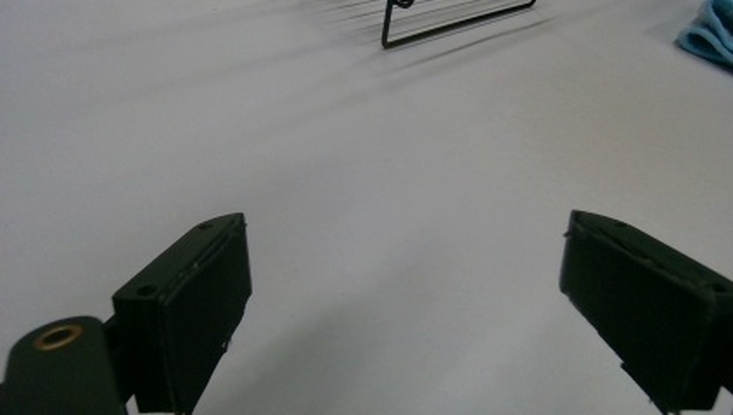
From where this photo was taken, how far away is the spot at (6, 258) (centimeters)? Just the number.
14.1
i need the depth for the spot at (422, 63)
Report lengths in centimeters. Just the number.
27.1
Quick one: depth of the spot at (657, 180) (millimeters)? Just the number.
220
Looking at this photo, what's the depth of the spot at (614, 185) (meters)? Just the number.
0.212
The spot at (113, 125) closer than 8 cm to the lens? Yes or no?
No.
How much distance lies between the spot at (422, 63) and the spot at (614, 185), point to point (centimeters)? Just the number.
14.9
